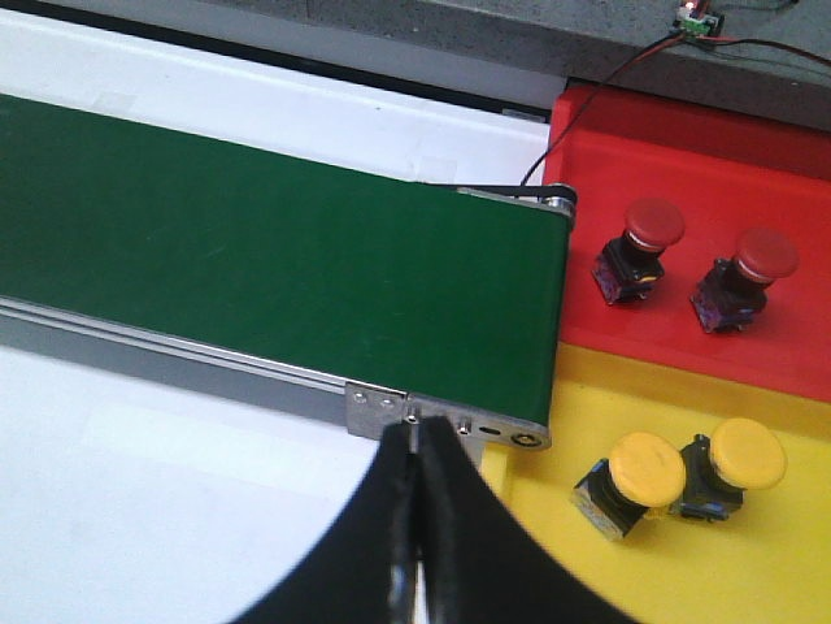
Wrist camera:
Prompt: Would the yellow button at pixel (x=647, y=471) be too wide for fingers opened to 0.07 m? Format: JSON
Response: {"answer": false}

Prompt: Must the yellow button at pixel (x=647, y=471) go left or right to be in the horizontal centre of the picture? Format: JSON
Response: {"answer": "left"}

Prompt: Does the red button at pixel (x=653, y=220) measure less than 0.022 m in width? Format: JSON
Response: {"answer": false}

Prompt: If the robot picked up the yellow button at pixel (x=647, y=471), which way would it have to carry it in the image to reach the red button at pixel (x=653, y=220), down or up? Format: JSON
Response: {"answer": "up"}

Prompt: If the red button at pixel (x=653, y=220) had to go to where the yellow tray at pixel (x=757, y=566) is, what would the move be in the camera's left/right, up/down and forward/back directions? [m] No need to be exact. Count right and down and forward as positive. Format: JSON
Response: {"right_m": 0.04, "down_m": 0.20, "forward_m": -0.04}

